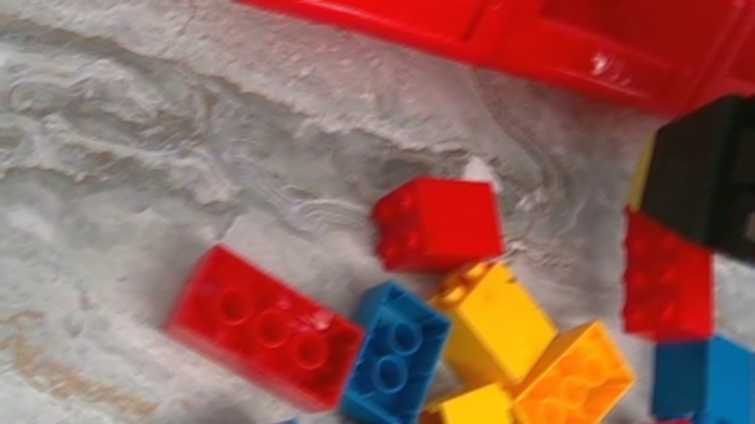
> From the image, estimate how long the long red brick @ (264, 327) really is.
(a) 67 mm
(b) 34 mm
a
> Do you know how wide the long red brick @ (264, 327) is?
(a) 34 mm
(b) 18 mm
a
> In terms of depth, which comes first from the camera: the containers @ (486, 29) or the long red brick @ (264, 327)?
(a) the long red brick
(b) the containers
a
